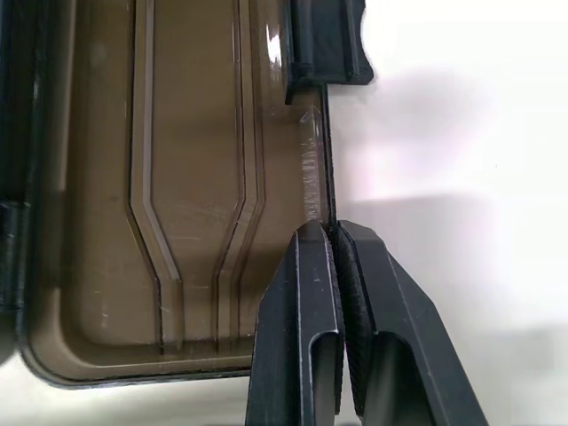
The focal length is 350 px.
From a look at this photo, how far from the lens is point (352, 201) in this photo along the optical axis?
0.12 meters

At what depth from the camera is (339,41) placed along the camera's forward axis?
0.343ft

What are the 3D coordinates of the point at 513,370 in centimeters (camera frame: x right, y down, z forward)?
(7.4, 5.0, 11.0)

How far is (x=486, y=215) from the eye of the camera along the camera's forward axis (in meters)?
0.12

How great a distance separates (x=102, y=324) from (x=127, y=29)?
3.67 inches

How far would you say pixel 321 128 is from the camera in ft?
0.36

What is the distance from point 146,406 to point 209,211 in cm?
5.7

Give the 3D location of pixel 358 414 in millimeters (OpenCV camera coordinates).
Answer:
(15, 39, 68)

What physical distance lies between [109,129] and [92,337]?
0.06 metres

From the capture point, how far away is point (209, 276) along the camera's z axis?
0.10 meters

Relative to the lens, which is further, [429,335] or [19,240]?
[19,240]

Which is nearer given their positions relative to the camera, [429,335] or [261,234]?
[429,335]

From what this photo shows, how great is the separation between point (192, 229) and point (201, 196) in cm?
1.0

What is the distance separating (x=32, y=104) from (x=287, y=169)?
8.0 centimetres

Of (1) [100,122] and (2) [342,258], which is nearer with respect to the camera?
(2) [342,258]

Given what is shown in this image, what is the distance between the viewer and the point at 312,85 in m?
0.10

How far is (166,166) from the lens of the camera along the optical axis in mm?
106

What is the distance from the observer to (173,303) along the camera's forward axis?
99 millimetres

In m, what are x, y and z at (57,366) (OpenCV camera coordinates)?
(-0.059, 0.041, 0.092)

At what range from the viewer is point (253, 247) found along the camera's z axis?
10.2cm

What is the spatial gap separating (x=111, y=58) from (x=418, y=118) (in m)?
0.11
